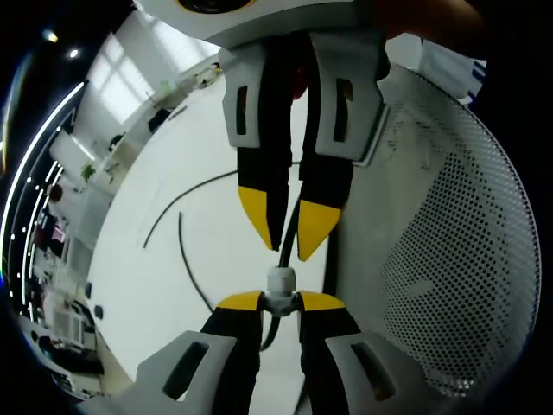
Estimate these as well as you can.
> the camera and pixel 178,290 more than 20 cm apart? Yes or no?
yes
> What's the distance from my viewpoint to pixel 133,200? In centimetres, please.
The depth is 60.1 cm.
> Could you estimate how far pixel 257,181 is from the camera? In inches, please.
Its depth is about 3.6 in.
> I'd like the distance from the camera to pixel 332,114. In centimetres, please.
About 6.0 cm.
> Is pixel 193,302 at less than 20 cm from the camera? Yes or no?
no
